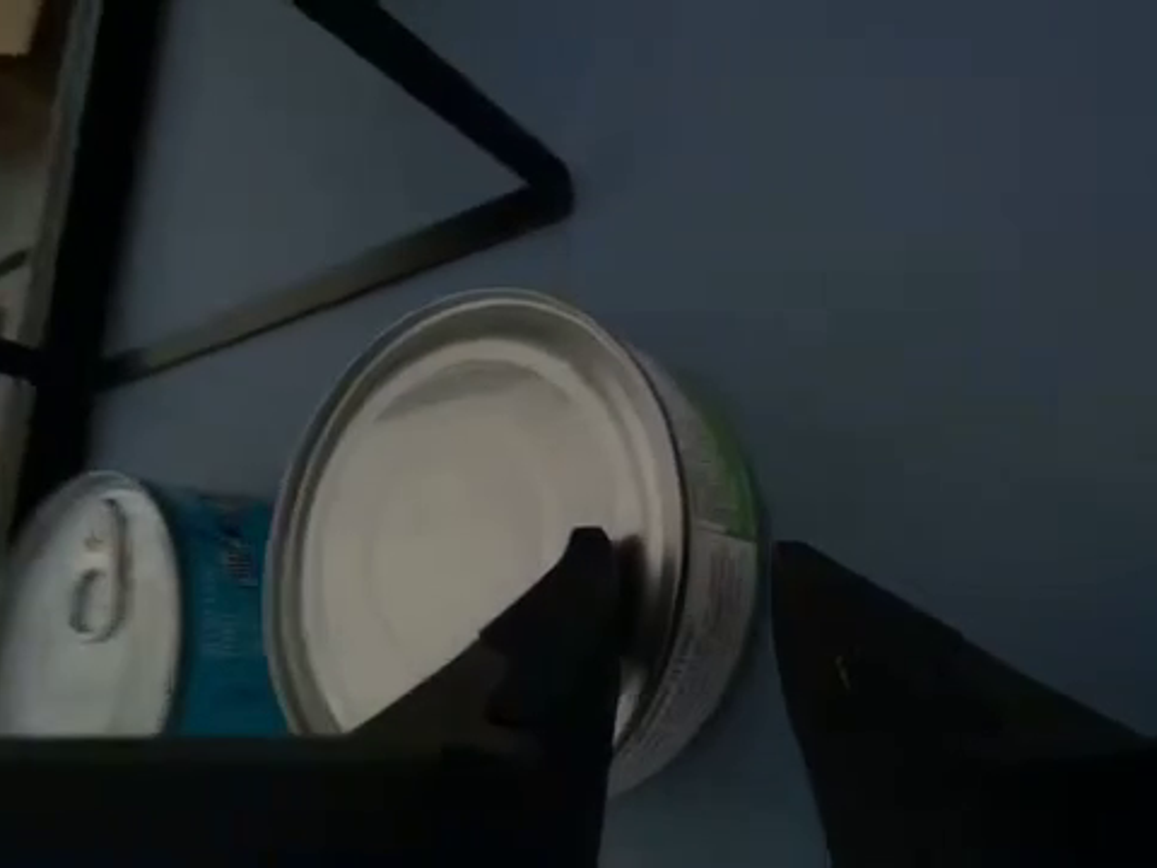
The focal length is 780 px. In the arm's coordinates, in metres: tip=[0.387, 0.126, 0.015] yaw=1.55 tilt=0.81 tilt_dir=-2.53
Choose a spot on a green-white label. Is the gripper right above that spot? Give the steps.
Green-white label: pixel (719, 550)
Going straight down, the gripper lands at: (711, 577)
Error right in the image ≈ 0.005 m
Error up in the image ≈ 0.003 m
Image right, in the arm's axes = (cos(yaw), sin(yaw)) = (cos(1.55), sin(1.55)) = (0.021, 1.000)
Image up, in the arm's axes = (-sin(yaw), cos(yaw)) = (-1.000, 0.021)
Move = error right × image right + error up × image up = 0.005 × (0.021, 1.000) + 0.003 × (-1.000, 0.021) = (-0.003, 0.005) m
New position = tip + move = (0.387, 0.126) + (-0.003, 0.005) = (0.384, 0.131) m
Length of the move = √((-0.003)² + 0.005²) = 0.006 m
Lined up (within 0.02 m)? 0.006 < 0.02, so yes
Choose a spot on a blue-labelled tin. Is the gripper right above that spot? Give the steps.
Blue-labelled tin: pixel (128, 640)
Going straight down, the gripper lands at: (711, 577)
Error right in the image ≈ -0.123 m
Error up in the image ≈ -0.007 m
Image right, in the arm's axes = (cos(yaw), sin(yaw)) = (cos(1.55), sin(1.55)) = (0.021, 1.000)
Image up, in the arm's axes = (-sin(yaw), cos(yaw)) = (-1.000, 0.021)
Move = error right × image right + error up × image up = -0.123 × (0.021, 1.000) + (-0.007) × (-1.000, 0.021) = (0.004, -0.123) m
New position = tip + move = (0.387, 0.126) + (0.004, -0.123) = (0.391, 0.003) m
Length of the move = √(0.004² + (-0.123)²) = 0.123 m
Lined up (within 0.02 m)? 0.123 ≥ 0.02, so no
